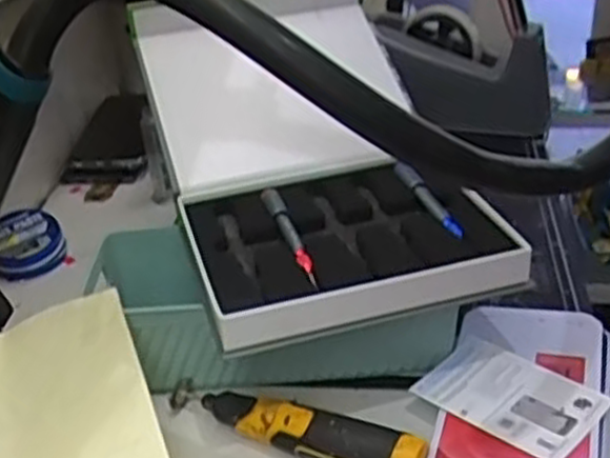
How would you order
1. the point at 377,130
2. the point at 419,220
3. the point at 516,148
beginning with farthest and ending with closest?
the point at 516,148 > the point at 419,220 > the point at 377,130

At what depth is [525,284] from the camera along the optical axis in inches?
19.21

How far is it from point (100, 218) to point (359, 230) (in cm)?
35.6

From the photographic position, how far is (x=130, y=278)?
57.4 centimetres

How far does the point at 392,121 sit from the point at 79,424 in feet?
0.824

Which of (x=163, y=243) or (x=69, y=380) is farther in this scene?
(x=163, y=243)

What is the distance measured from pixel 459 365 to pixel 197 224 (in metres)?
0.191

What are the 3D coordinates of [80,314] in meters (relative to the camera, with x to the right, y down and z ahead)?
(-0.138, 0.052, 0.496)

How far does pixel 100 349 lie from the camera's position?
47.4 centimetres

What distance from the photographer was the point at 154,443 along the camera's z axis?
1.396 ft

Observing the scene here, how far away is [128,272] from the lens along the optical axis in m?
0.575

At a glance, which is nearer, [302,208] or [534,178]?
[534,178]

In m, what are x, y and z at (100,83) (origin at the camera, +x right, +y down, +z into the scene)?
(-0.236, -0.167, 0.941)

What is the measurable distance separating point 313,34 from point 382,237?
0.257 meters

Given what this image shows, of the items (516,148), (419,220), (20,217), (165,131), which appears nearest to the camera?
(419,220)

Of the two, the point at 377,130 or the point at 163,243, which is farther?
the point at 163,243

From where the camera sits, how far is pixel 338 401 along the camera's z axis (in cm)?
52.5

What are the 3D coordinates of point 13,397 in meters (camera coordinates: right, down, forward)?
(-0.168, 0.097, 0.463)

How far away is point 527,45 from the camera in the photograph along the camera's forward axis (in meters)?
0.849

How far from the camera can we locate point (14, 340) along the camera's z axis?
0.489m

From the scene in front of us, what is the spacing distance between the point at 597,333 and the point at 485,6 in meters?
0.571

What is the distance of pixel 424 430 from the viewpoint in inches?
19.58

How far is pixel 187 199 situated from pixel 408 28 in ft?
1.439
